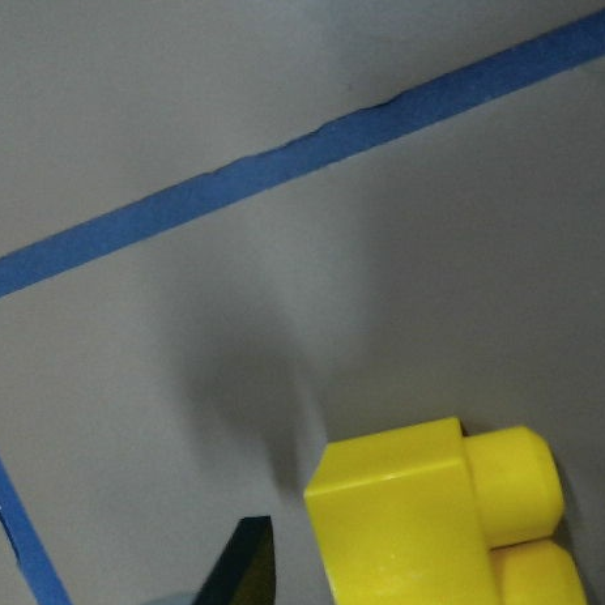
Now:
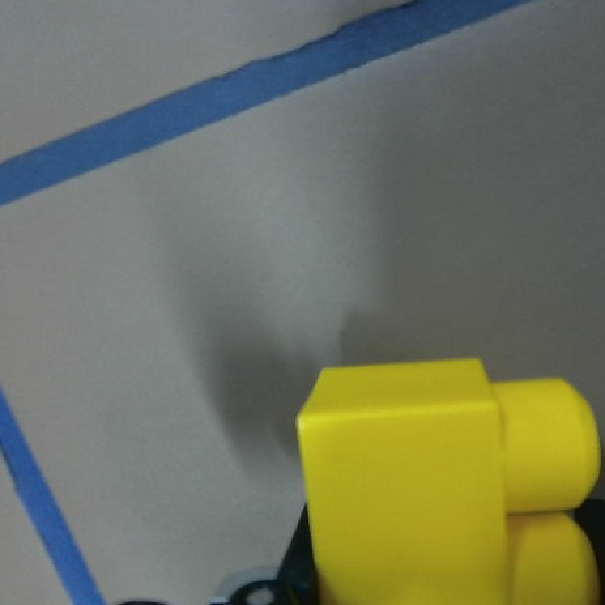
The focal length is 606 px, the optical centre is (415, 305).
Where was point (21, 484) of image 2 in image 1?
[23, 558]
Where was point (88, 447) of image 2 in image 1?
[88, 521]
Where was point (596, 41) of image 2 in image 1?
[556, 133]
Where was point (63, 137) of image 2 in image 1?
[63, 231]
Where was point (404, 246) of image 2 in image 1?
[386, 323]
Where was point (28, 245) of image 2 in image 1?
[30, 331]
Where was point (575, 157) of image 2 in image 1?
[542, 238]
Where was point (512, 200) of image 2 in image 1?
[486, 278]
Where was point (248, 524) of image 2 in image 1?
hidden
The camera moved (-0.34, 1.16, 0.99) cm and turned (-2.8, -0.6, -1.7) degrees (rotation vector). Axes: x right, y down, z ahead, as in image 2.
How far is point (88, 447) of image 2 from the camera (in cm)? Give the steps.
Match in image 1: (88, 521)
Lens distortion: small
With the camera's turn undone = (88, 521) rotated by (2.8, 0.6, 1.7) degrees = (95, 478)
Parallax in y = 478 - 447 = 31 px
Pixels from centre = 478 - 305 = 173 px
Depth = (focal length * move down - pixels from centre * move ahead) / parallax = (606 * 1.16 - 173 * 0.99) / 31 = (702.96 - 171.27) / 31 = 531.69 / 31 = 17.2 cm
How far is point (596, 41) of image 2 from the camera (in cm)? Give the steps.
Match in image 1: (556, 133)
Lens distortion: small
With the camera's turn undone = (556, 133) rotated by (2.8, 0.6, 1.7) degrees = (570, 105)
Parallax in y = 105 - 41 = 64 px
Pixels from centre = 105 - 305 = -200 px
Depth = (focal length * move down - pixels from centre * move ahead) / parallax = (606 * 1.16 - (-200) * 0.99) / 64 = (702.96 - (-198)) / 64 = 900.96 / 64 = 14.1 cm
